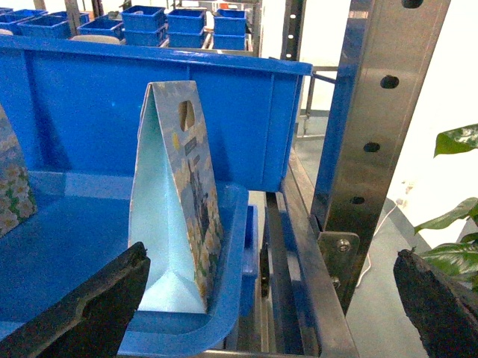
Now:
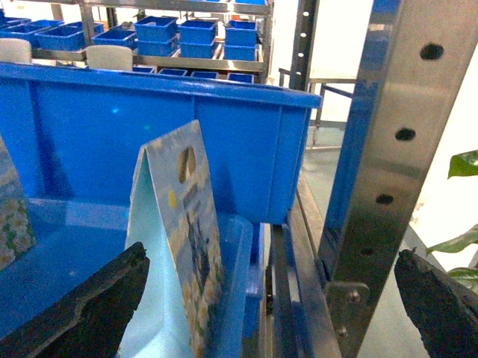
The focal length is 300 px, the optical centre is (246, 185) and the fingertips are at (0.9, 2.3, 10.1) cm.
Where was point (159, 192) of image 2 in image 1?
[164, 129]
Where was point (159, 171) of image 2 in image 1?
[164, 109]
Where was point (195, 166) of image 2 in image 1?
[193, 121]
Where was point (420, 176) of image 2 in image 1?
[404, 124]
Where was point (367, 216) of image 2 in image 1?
[356, 165]
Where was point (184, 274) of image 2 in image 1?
[188, 212]
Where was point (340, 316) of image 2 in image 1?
[333, 265]
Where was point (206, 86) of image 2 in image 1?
[200, 54]
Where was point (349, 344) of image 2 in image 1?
[342, 291]
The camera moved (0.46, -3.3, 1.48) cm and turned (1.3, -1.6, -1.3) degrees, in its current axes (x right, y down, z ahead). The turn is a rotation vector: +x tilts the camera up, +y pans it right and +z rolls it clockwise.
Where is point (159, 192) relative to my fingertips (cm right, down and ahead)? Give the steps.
Same point in image 1: (164, 129)
Lens distortion: small
Without the rotation = (164, 129) rotated by (-1.3, 1.6, 1.3) degrees = (174, 135)
Parallax in y = 135 - 192 = -57 px
Pixels from centre = 135 - 185 = -50 px
Depth = (focal length * move down - pixels from centre * move ahead) / parallax = (300 * (-3.3) - (-50) * 1.48) / (-57) = (-990 - (-74)) / (-57) = -916 / (-57) = 16.1 cm
Right of the camera = (x - centre x) * depth / focal length = (159 - 246) * 16.1 / 300 = -4.7 cm
Down from the camera = (y - centre y) * depth / focal length = (192 - 185) * 16.1 / 300 = 0.4 cm
From the fingertips = (right, down, depth) - fingertips = (-4.7, 0.4, 16.1) - (0.9, 2.3, 10.1) = (-5.6, -1.9, 6.0) cm
Between the fingers? no
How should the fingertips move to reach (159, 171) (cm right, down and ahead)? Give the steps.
Same point in image 1: (164, 109)
Lens distortion: small
Without the rotation = (164, 109) rotated by (-1.3, 1.6, 1.3) degrees = (175, 115)
Parallax in y = 115 - 171 = -56 px
Pixels from centre = 115 - 185 = -70 px
Depth = (focal length * move down - pixels from centre * move ahead) / parallax = (300 * (-3.3) - (-70) * 1.48) / (-56) = (-990 - (-103.6)) / (-56) = -886.4 / (-56) = 15.8 cm
Right of the camera = (x - centre x) * depth / focal length = (159 - 246) * 15.8 / 300 = -4.6 cm
Down from the camera = (y - centre y) * depth / focal length = (171 - 185) * 15.8 / 300 = -0.7 cm
From the fingertips = (right, down, depth) - fingertips = (-4.6, -0.7, 15.8) - (0.9, 2.3, 10.1) = (-5.5, -3.0, 5.7) cm
Between the fingers? no
